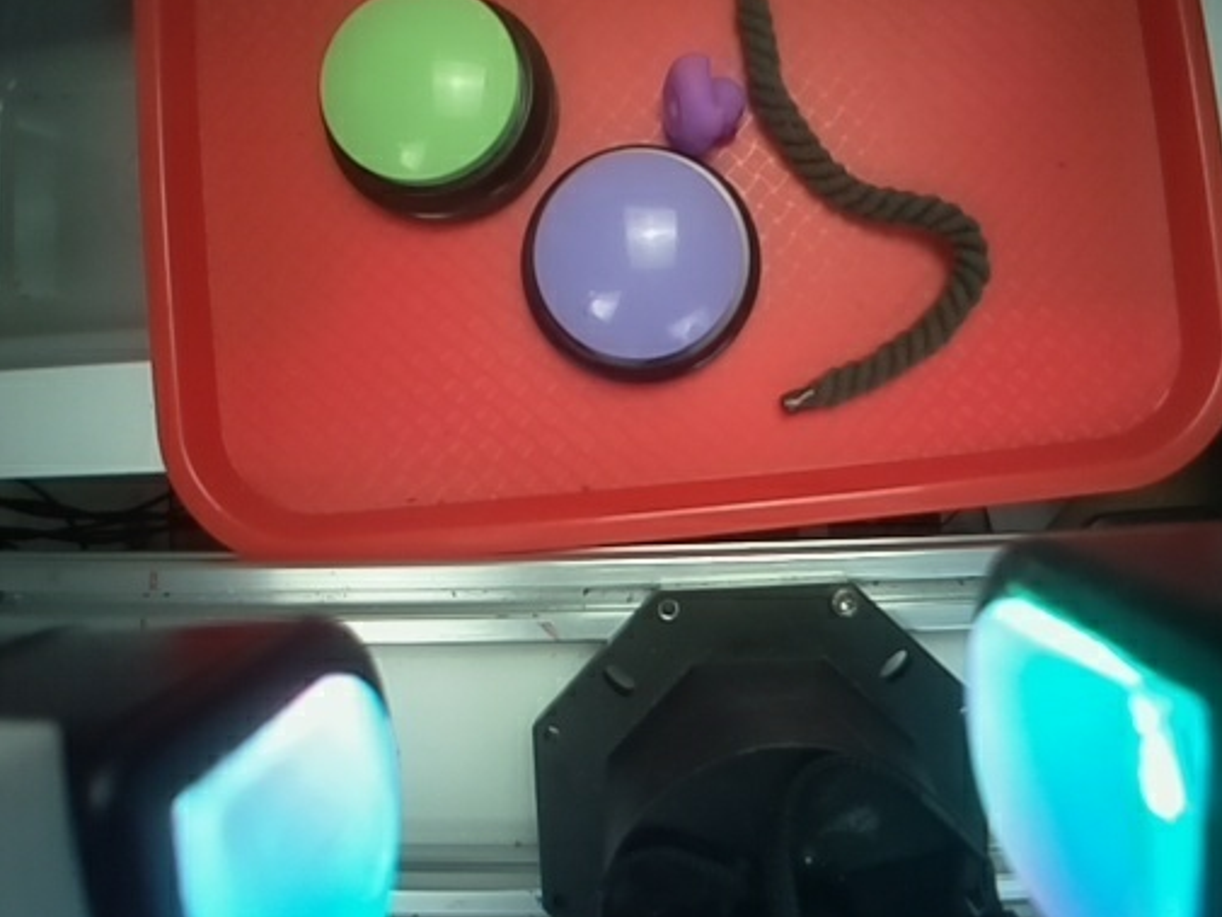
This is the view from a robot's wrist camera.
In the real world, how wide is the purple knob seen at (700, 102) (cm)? 2.9 centimeters
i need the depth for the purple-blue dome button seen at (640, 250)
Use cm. 26.8 centimeters
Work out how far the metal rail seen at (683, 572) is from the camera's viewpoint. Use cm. 28.2 centimeters
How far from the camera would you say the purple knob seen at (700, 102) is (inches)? 10.8 inches
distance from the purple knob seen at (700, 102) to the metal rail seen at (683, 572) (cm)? 16.4 centimeters
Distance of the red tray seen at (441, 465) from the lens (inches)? 11.7 inches
